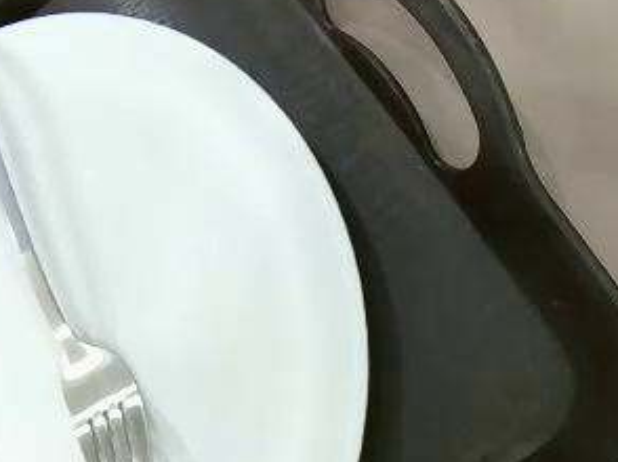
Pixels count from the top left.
In camera coordinates, the white plate at (152,326) has a depth of twenty-five centimetres.
In this image, the depth of the point at (297,429) is roughly twenty-two centimetres.
In camera coordinates, the point at (85,59) has a depth of twenty-six centimetres.
The image puts the point at (268,280) at a depth of twenty-three centimetres.
The z-distance from the camera to the point at (349,332) is twenty-two centimetres.
From the viewpoint of this photo, the point at (434,208) is twenty-four centimetres away.
The point at (112,53) is at a depth of twenty-six centimetres.
The depth at the point at (129,412) is twenty-four centimetres.
